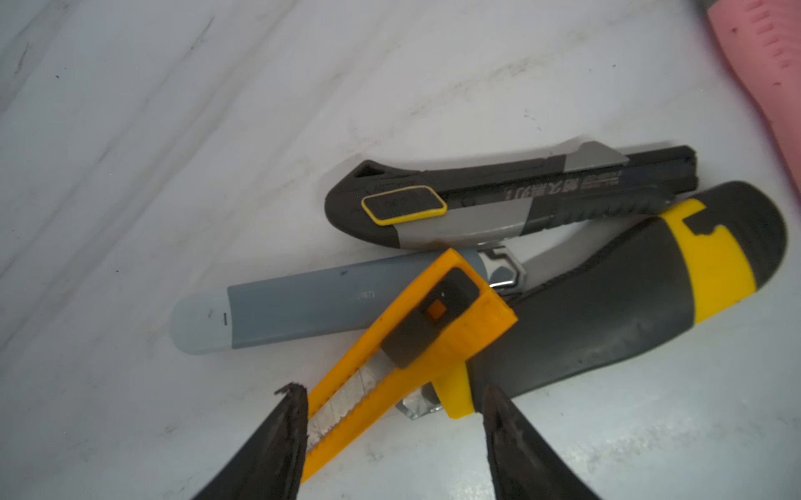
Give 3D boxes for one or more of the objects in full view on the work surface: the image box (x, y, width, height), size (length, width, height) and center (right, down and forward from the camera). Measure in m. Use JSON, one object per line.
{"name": "black gray utility knife", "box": [325, 141, 373, 108], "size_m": [0.153, 0.037, 0.021], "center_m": [0.045, -0.022, 0.121]}

